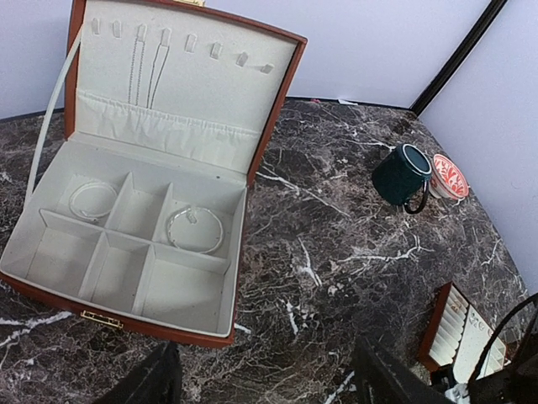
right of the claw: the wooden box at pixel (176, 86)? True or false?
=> false
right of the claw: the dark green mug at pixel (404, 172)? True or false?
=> true
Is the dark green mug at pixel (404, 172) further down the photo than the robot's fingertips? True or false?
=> False.
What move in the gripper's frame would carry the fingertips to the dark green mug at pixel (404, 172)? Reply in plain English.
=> It's 24 cm right, 5 cm down and 37 cm forward in the gripper's frame.
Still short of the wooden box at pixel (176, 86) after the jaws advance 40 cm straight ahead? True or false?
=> false
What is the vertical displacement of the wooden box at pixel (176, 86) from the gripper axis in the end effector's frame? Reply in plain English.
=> 9 cm up in the tool frame.
